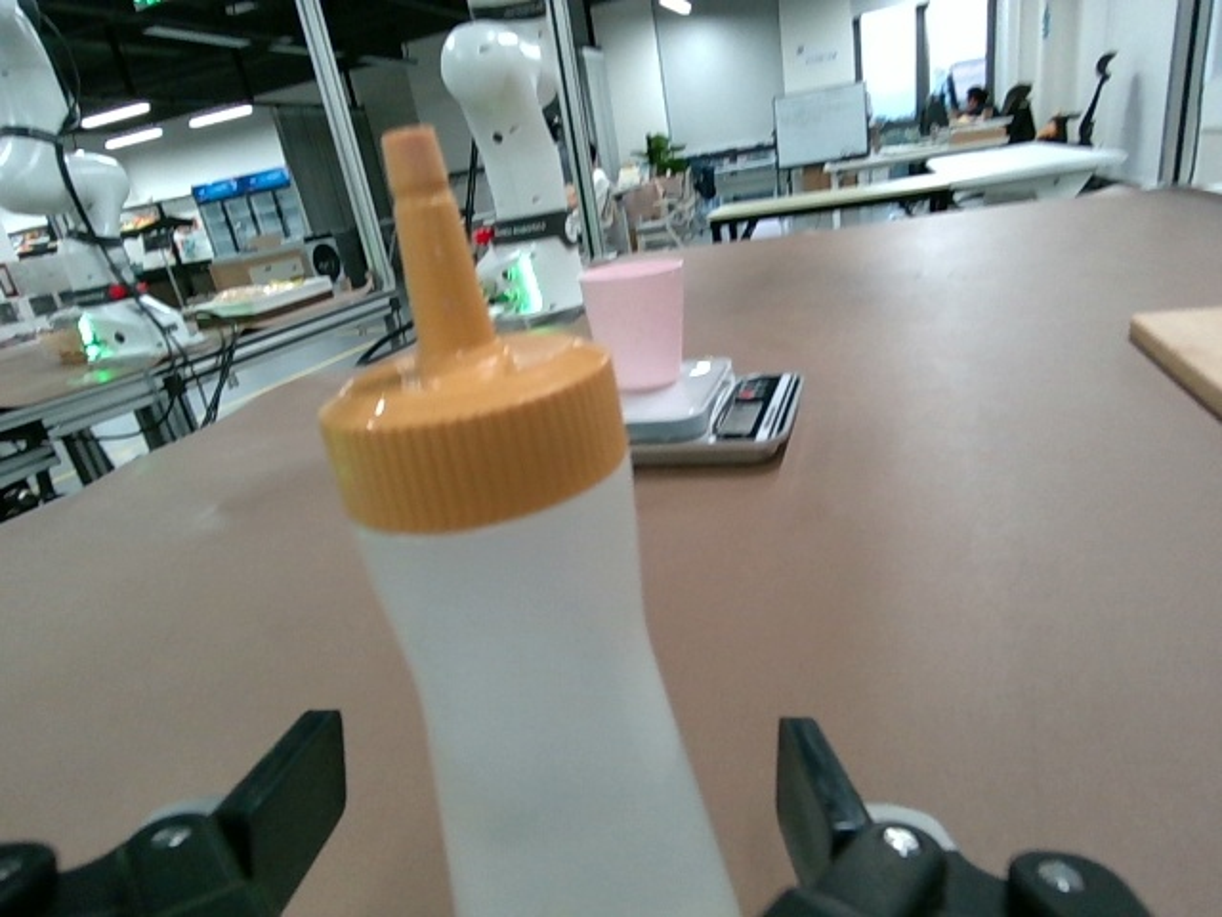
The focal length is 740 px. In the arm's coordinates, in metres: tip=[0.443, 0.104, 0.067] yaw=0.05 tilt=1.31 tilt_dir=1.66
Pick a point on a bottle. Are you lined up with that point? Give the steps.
Bottle: pixel (545, 669)
Going straight down, the gripper lands at: (566, 730)
Gap right in the image ≈ 0.005 m (as if seen from straight overhead; perspective puts the point's pixel left of the landing spot)
Gap up in the image ≈ -0.028 m (as if seen from straight overhead; perspective puts the point's pixel above the landing spot)
Image right, in the arm's axes = (cos(yaw), sin(yaw)) = (cos(0.05), sin(0.05)) = (0.999, 0.050)
Image up, in the arm's axes = (-sin(yaw), cos(yaw)) = (-0.050, 0.999)
Move = gap right · image right + gap up · image up = 0.005 · (0.999, 0.050) + (-0.028) · (-0.050, 0.999) = (0.006, -0.028) m
Target = tip + move = (0.443, 0.104) + (0.006, -0.028) = (0.449, 0.076) m
Distance to move = √(0.006² + (-0.028)²) = 0.029 m
Lined up (within 0.02 m)? 0.029 ≥ 0.02, so no
